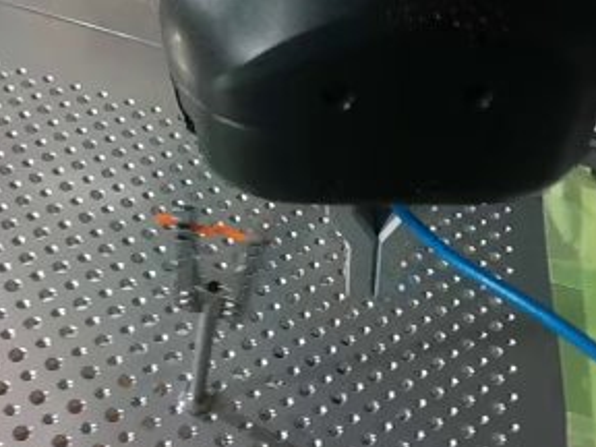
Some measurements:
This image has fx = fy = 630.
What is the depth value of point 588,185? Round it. Roughly 20 in.
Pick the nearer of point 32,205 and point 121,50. Point 32,205.
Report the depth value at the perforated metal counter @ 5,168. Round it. Roughly 17 in.
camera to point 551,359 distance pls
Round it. Roughly 16 in.
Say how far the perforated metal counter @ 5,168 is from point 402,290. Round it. Roughly 11 in.
